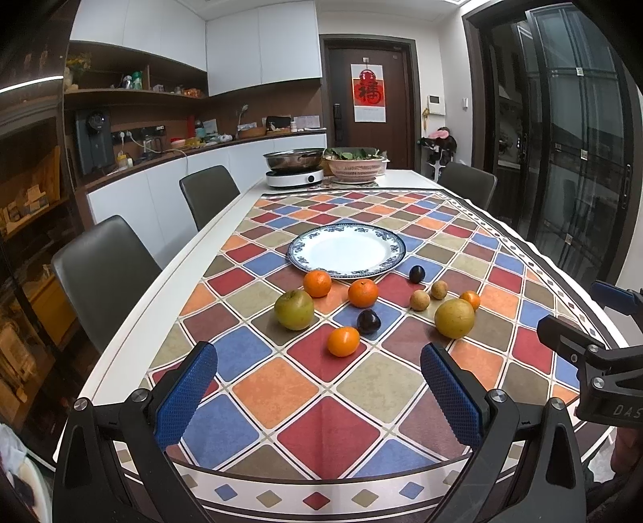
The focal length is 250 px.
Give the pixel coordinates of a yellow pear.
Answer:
(454, 318)

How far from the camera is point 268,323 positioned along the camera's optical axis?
31.3 cm

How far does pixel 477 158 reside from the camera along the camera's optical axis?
5.220 feet

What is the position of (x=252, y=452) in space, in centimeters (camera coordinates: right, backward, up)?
(-5.7, -16.9, -15.6)

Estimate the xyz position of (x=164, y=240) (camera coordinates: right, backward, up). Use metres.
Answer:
(-0.802, -1.103, 0.172)

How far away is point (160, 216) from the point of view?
105.4cm

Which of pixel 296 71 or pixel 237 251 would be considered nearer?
pixel 237 251

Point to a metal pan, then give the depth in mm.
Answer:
[295,160], 892 mm

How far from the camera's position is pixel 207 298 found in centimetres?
36.7

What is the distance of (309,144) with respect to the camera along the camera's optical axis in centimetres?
191.2

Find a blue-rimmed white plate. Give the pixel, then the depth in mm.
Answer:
[392, 241], 461 mm

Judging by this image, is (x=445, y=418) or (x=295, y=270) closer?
(x=445, y=418)

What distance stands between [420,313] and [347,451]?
202 mm

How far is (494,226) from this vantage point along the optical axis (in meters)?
0.548

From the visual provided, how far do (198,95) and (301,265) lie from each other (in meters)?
2.217

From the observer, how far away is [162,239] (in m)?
1.074

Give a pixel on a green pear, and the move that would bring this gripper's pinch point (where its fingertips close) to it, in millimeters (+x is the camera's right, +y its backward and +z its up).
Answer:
(293,310), offset (-28, -147, -7)

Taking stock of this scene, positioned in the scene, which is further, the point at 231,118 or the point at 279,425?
the point at 231,118

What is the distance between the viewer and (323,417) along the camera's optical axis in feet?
0.653

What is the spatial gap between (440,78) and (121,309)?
9.889 feet

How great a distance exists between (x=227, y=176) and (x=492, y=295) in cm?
118.4
